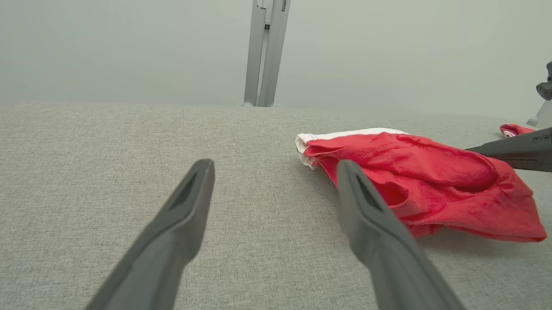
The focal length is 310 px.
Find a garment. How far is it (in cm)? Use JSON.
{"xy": [449, 187], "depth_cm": 24.3}
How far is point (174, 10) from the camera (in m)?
0.645
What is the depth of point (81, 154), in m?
0.303
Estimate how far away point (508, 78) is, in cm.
90.7
